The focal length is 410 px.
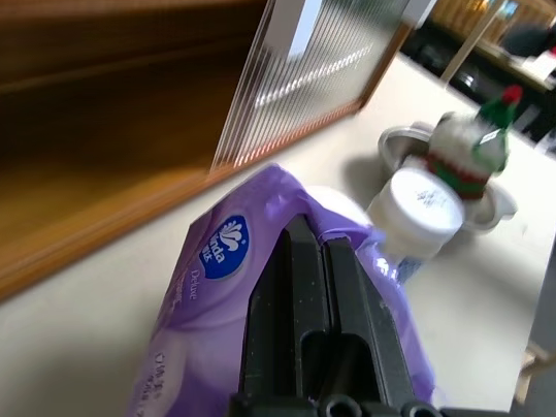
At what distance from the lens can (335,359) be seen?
2.78 inches

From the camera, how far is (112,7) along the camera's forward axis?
0.515 ft

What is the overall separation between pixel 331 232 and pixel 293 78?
0.24m

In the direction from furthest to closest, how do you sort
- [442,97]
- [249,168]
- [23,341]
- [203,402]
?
[442,97], [249,168], [23,341], [203,402]

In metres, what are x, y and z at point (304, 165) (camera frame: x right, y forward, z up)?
(0.028, 0.423, 0.045)

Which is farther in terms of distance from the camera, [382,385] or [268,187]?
[268,187]

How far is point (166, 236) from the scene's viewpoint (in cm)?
27.5

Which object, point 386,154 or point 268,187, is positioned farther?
point 386,154

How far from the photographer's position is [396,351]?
7.0 centimetres

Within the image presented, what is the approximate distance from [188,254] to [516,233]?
0.44 metres

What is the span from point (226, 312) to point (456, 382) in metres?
0.26

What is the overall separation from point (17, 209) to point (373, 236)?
0.707 feet

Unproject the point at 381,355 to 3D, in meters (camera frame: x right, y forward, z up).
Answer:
(0.017, 0.069, -0.025)

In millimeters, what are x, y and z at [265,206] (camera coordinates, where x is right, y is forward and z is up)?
(-4, 129, 1)

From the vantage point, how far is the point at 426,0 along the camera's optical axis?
0.39 meters

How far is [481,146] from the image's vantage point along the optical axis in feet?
1.21

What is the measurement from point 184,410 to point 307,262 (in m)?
0.06

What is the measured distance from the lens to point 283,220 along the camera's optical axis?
0.12 m

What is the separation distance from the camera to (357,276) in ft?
0.27

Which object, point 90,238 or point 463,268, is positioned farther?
point 463,268

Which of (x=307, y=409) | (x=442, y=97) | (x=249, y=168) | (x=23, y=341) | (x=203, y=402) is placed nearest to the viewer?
(x=307, y=409)

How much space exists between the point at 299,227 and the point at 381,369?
0.04m

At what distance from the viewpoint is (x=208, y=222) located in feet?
0.47
